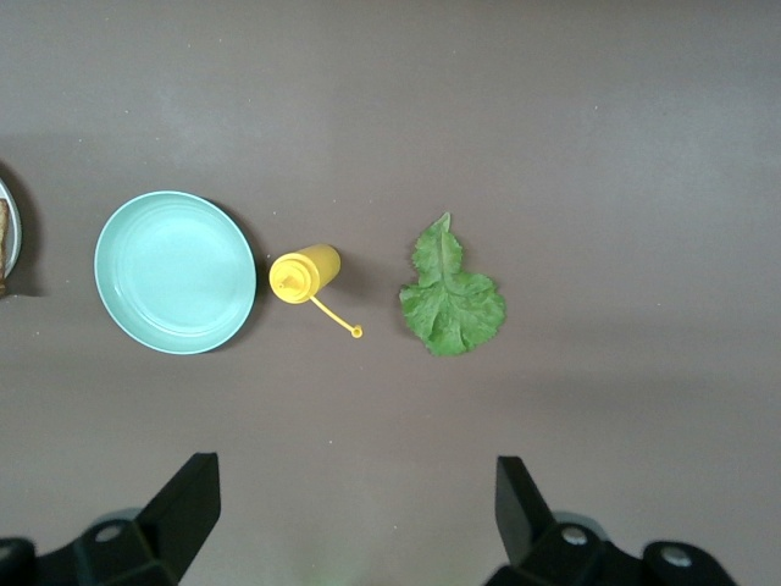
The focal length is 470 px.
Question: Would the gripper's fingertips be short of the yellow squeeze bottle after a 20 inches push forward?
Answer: nope

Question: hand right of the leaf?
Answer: nope

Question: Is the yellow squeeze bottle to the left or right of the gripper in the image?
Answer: left

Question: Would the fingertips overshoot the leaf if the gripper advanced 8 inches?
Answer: nope

